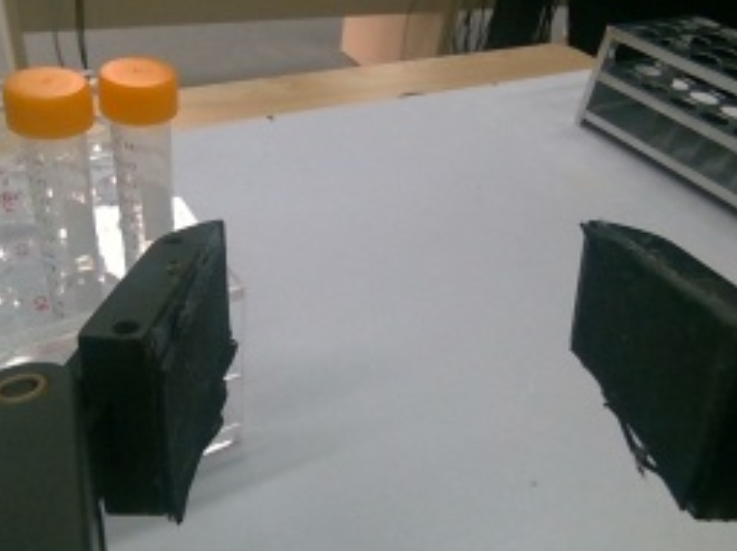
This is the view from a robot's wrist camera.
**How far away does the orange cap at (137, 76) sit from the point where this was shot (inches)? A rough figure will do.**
Approximately 7 inches.

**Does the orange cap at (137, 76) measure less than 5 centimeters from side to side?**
yep

